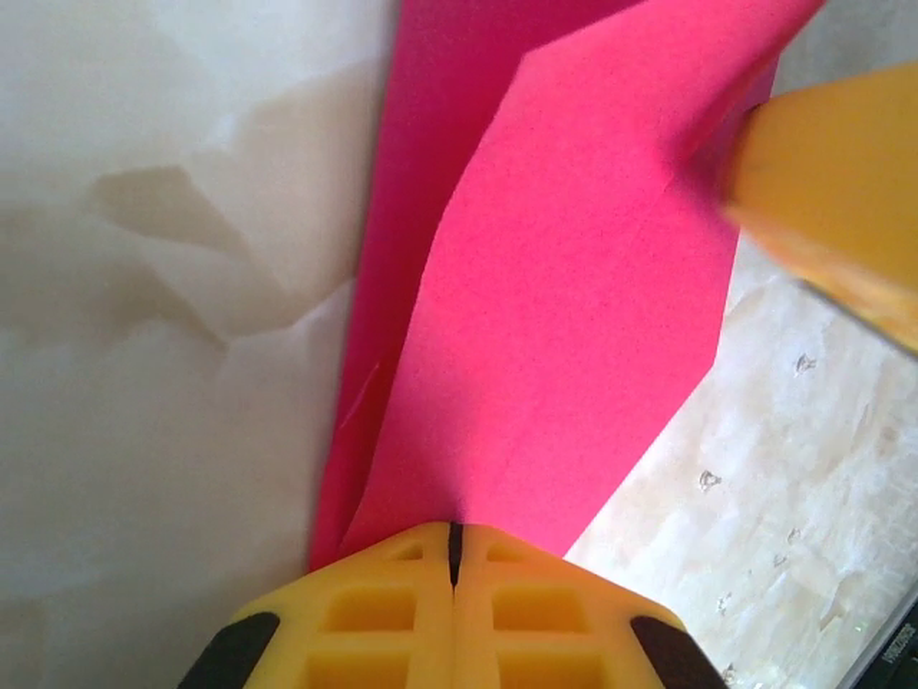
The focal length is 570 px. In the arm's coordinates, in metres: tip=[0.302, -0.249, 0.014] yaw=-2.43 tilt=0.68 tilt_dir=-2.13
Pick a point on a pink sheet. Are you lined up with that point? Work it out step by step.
Pink sheet: at (508, 386)
Spot straight below the gripper: (444, 547)
Error right in the picture ≈ 0.011 m
Error up in the picture ≈ 0.028 m
Picture right, in the arm's axes = (cos(yaw), sin(yaw)) = (cos(-2.43), sin(-2.43)) = (-0.757, -0.653)
Picture up, in the arm's axes = (-sin(yaw), cos(yaw)) = (0.653, -0.757)
Move = error right · picture right + error up · picture up = 0.011 · (-0.757, -0.653) + 0.028 · (0.653, -0.757) = (0.010, -0.028) m
New position = tip + move = (0.302, -0.249) + (0.010, -0.028) = (0.312, -0.277) m
Length of the move = √(0.010² + (-0.028)²) = 0.030 m
Lined up (within 0.02 m)? 0.030 ≥ 0.02, so no
